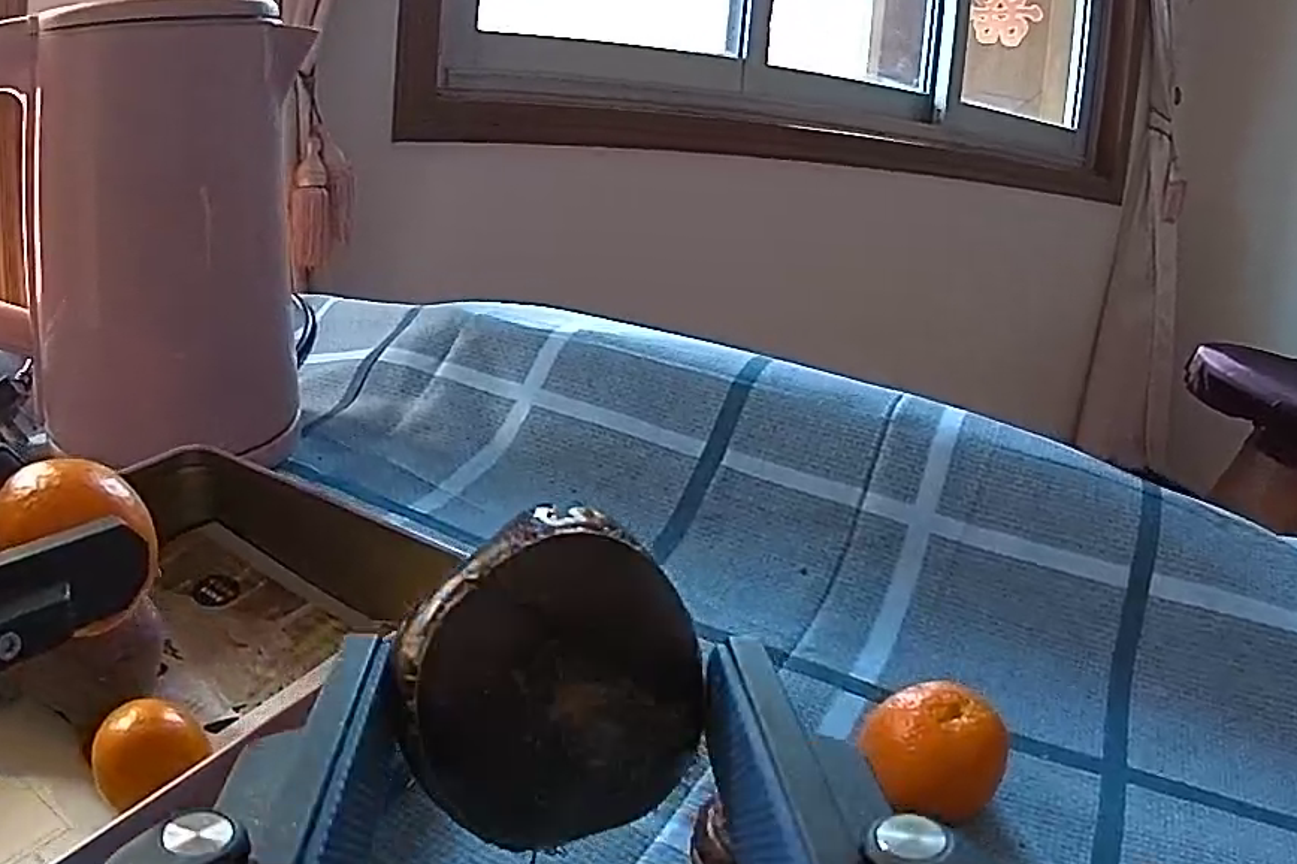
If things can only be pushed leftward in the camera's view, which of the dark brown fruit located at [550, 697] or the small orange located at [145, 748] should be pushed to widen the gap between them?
the small orange

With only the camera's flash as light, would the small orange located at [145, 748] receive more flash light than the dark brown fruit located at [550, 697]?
no

